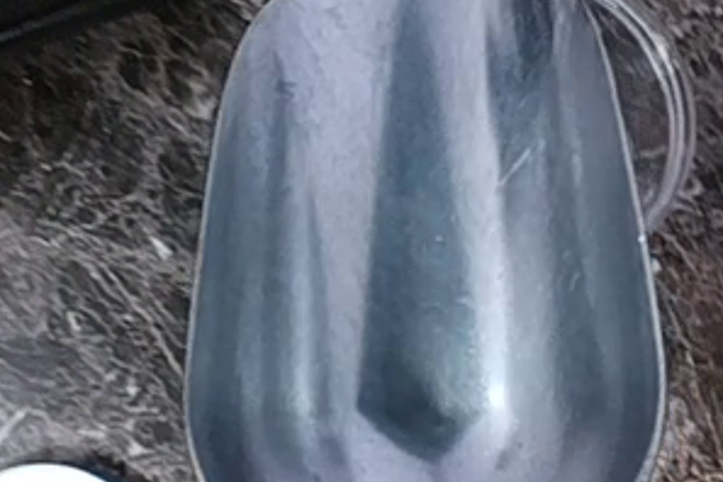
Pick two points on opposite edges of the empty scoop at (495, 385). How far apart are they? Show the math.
Actual span: about 6.2 cm
Edge pixels: (188, 385), (663, 385)
Apparent span = 663 - 188 = 475 px
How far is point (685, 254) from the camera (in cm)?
31.4
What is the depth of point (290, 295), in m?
0.119
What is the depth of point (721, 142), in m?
0.322
